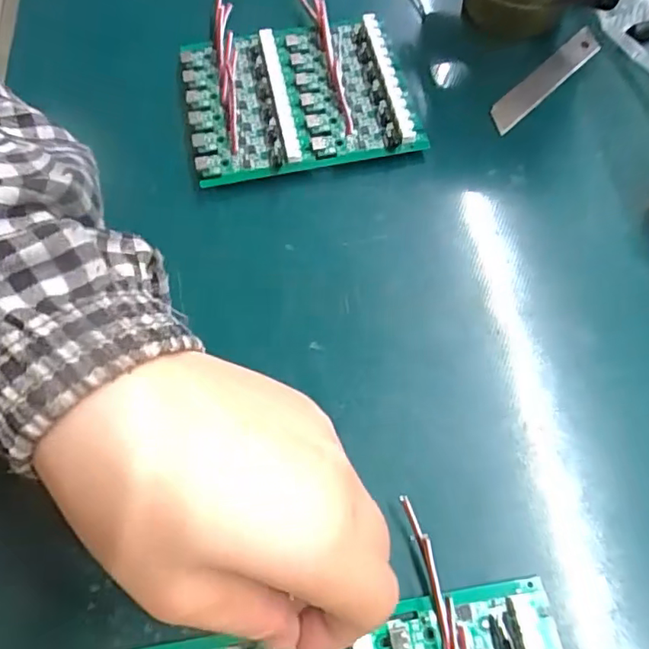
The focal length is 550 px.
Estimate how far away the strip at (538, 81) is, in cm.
32.3
